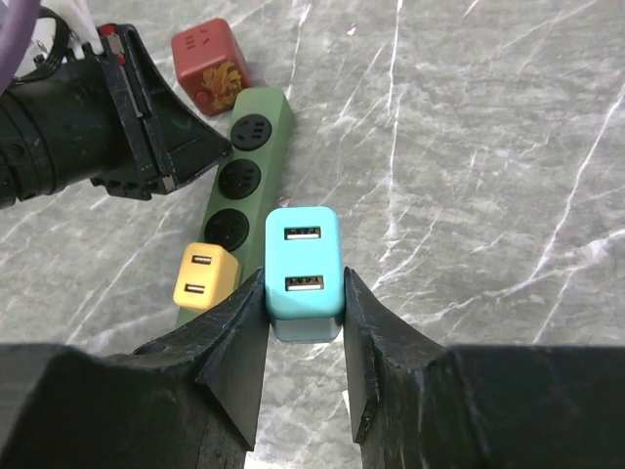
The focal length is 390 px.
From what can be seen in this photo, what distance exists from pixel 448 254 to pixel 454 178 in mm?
64

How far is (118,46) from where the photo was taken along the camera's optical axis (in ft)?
0.680

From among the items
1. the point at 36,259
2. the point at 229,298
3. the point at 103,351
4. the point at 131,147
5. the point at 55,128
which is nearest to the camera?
the point at 229,298

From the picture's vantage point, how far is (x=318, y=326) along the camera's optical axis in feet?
0.424

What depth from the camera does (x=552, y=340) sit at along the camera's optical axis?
0.249 meters

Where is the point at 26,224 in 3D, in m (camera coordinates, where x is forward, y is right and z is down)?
(0.380, -0.293, -0.008)

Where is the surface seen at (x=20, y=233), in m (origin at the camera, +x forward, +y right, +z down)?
(0.377, -0.298, 0.001)

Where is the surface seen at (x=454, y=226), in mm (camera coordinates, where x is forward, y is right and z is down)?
(290, 102, -5)

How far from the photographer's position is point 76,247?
0.356 meters

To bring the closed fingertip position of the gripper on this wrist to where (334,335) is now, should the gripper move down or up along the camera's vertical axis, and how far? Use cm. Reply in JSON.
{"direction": "down", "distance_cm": 1.9}

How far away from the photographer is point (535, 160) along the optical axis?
29.6 cm

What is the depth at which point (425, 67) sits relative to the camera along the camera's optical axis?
34.9cm

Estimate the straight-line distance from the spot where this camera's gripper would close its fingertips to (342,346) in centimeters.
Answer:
14.2

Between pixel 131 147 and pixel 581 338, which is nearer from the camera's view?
pixel 131 147

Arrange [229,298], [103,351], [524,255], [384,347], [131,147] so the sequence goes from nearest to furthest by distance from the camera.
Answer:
[384,347] → [229,298] → [131,147] → [524,255] → [103,351]

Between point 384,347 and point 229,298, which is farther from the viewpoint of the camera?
point 229,298

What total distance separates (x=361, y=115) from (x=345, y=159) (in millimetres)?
47

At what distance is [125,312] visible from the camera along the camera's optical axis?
1.052ft

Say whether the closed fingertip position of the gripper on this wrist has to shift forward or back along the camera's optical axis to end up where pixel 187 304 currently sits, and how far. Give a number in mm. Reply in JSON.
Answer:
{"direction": "forward", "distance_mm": 82}

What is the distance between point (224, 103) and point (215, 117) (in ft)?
0.067

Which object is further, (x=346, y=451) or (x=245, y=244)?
(x=245, y=244)

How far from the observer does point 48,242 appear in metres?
0.365

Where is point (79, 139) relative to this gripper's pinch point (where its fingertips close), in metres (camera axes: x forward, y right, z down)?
(0.054, -0.123, -0.068)

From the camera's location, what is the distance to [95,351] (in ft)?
1.028

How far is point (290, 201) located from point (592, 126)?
0.246 metres

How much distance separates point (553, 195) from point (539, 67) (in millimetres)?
122

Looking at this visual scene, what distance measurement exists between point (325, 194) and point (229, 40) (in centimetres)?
16.3
